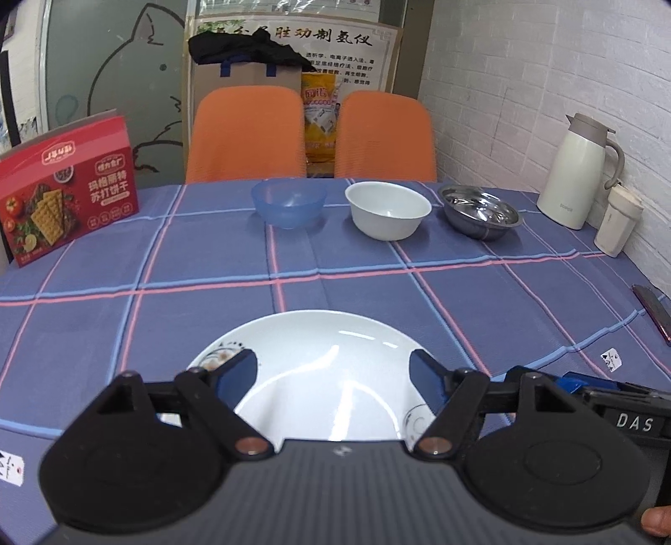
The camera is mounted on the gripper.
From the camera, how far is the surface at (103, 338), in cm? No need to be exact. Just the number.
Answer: 22
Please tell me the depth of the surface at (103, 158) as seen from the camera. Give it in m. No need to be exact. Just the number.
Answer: 0.31
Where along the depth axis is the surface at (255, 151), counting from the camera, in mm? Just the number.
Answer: 845
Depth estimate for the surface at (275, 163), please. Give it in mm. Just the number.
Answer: 866
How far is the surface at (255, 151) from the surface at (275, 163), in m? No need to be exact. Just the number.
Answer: 0.07
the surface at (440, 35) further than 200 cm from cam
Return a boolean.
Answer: False
